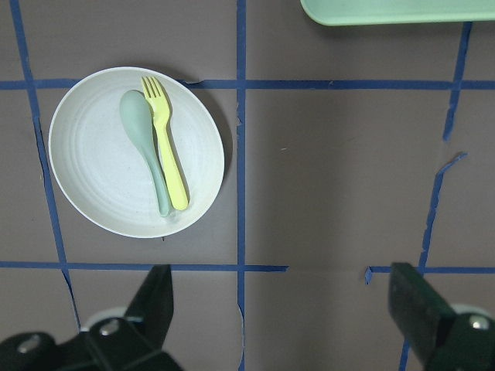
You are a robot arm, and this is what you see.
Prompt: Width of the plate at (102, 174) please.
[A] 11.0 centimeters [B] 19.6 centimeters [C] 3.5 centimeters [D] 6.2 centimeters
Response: B

